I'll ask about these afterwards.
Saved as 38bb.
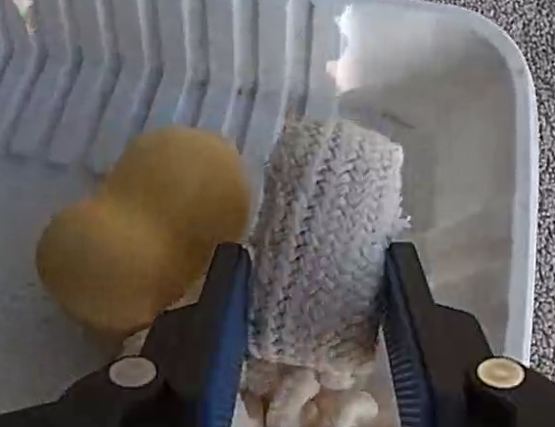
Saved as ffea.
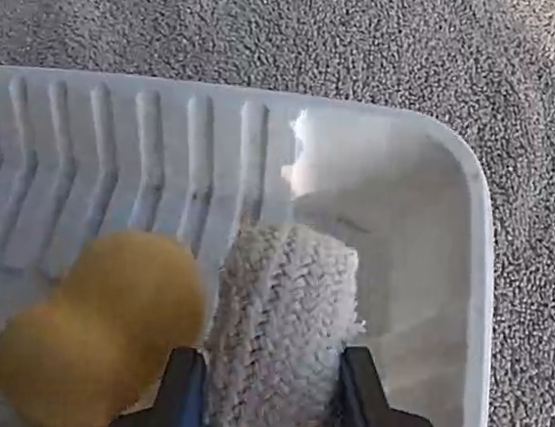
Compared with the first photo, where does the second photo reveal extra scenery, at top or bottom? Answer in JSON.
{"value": "top"}
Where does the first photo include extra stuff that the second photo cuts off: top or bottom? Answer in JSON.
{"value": "bottom"}
